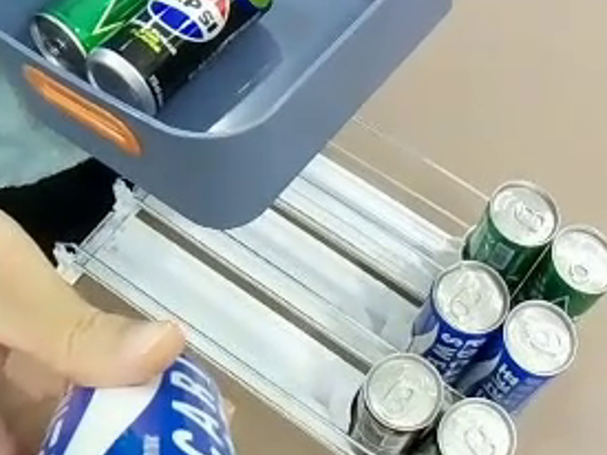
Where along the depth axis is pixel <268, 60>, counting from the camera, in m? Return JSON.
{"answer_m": 0.48}

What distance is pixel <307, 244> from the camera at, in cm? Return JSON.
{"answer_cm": 68}

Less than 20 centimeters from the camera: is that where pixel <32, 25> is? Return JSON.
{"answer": false}

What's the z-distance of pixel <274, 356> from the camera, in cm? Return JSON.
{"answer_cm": 63}

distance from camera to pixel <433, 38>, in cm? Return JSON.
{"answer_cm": 81}

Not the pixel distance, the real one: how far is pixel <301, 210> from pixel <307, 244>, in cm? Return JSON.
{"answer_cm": 3}

